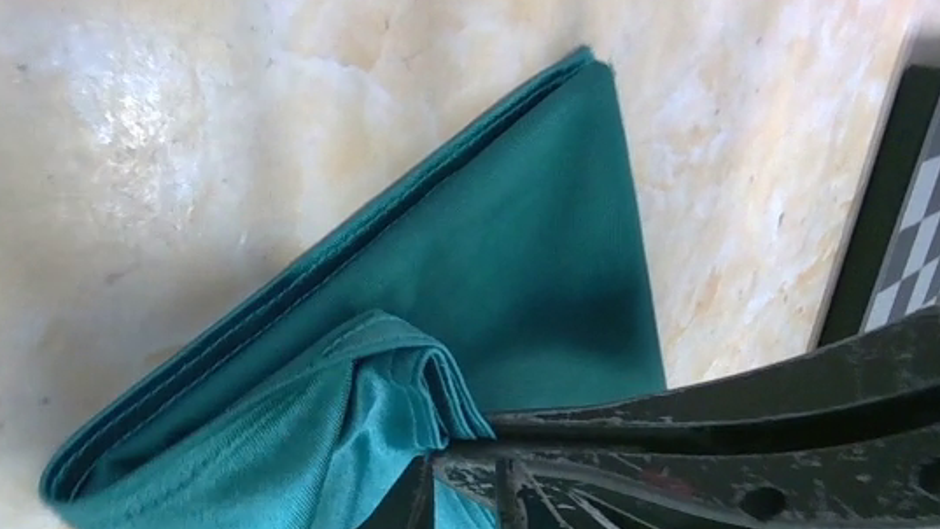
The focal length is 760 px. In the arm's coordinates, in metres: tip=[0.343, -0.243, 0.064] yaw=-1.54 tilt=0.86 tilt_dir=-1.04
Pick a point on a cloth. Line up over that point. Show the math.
Cloth: at (466, 309)
Spot straight below the gripper: (371, 423)
Error right in the picture ≈ 0.042 m
Error up in the picture ≈ 0.011 m
Picture right, in the arm's axes = (cos(yaw), sin(yaw)) = (cos(-1.54), sin(-1.54)) = (0.031, -1.000)
Picture up, in the arm's axes = (-sin(yaw), cos(yaw)) = (1.000, 0.031)
Move = error right × picture right + error up × picture up = 0.042 × (0.031, -1.000) + 0.011 × (1.000, 0.031) = (0.012, -0.042) m
Goal = tip + move = (0.343, -0.243) + (0.012, -0.042) = (0.355, -0.285) m
Length of the move = √(0.012² + (-0.042)²) = 0.044 m
Lined up already (within 0.02 m)? 0.044 ≥ 0.02, so no
